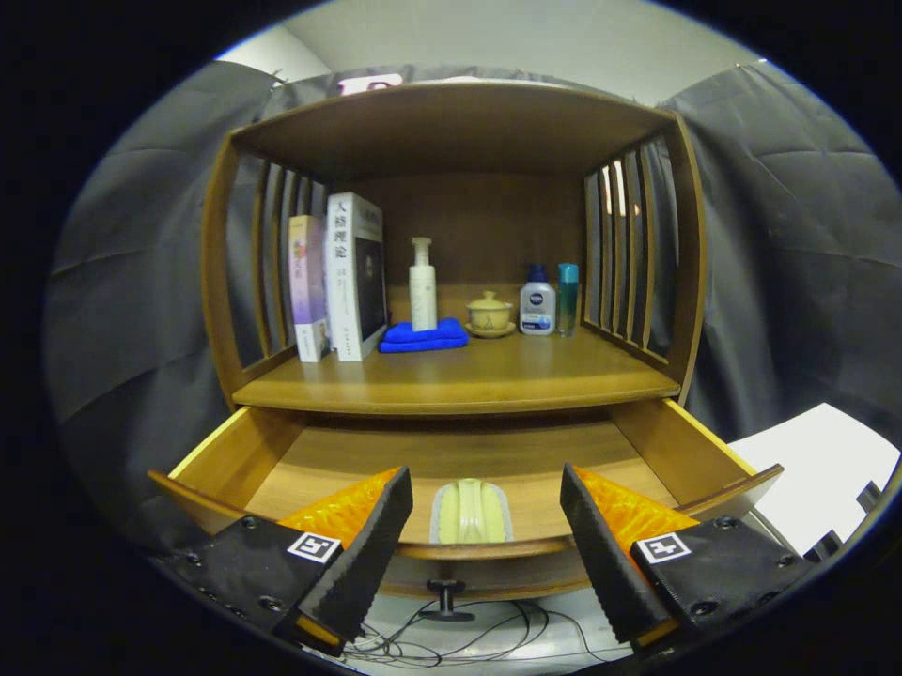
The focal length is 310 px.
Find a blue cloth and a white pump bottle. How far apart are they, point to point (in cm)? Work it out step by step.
Blue cloth: at (446, 336), depth ≈ 45.6 cm
White pump bottle: at (422, 273), depth ≈ 47.5 cm
Gap across the image ≈ 12.7 cm
Depth gap = 47.5 - 45.6 = 1.9 cm
Distance = √(gap across the image² + depth gap²) = √(12.7² + 1.9²) = 12.8 cm
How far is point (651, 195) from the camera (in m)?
0.320
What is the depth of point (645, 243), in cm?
34.9
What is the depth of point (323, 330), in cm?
40.9
